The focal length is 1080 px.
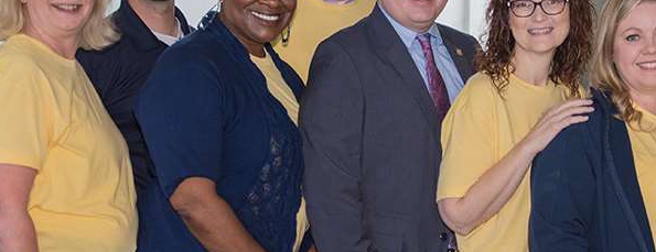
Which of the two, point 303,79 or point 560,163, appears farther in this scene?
point 303,79

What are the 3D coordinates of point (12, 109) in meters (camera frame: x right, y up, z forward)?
(-0.70, 0.04, 2.48)

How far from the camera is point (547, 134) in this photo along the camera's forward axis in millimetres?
2462

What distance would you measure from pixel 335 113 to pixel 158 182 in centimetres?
52

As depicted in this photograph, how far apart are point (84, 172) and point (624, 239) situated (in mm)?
1273

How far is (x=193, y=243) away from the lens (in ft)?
9.40

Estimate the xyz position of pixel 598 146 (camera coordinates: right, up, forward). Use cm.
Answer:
(62, -5, 246)

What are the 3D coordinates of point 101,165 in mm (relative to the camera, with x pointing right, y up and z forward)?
(-543, -95, 2671)

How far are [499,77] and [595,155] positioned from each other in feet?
1.13

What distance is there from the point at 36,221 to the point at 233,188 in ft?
1.58

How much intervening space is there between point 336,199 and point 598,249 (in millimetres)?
662

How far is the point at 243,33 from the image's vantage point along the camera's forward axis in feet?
9.65

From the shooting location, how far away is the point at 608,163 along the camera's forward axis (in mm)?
2445

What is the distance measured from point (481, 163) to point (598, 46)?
42 cm

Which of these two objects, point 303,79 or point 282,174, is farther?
point 303,79

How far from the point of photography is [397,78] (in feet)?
9.14

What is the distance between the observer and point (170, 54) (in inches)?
109

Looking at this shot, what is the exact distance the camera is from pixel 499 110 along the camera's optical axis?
264cm

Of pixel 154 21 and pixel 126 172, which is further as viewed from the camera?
pixel 154 21

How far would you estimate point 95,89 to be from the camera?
298 centimetres

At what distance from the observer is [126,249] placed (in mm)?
2732
